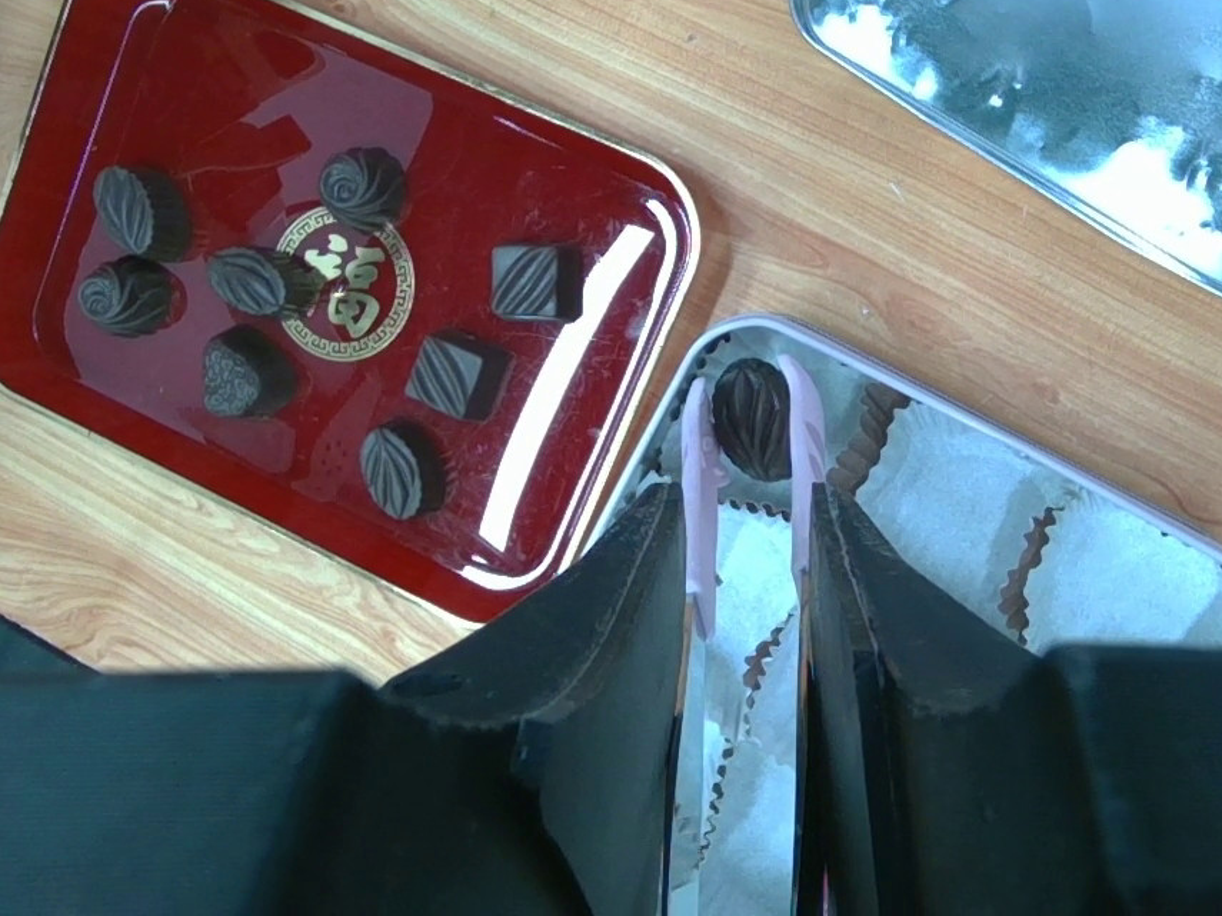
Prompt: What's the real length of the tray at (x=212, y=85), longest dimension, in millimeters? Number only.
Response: 236

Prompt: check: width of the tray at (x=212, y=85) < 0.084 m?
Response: No

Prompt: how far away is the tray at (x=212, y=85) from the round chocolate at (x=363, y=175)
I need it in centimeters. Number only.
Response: 7.8

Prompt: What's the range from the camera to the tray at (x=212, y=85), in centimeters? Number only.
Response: 32.7

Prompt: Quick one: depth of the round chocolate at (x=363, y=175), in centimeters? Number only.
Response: 30.5

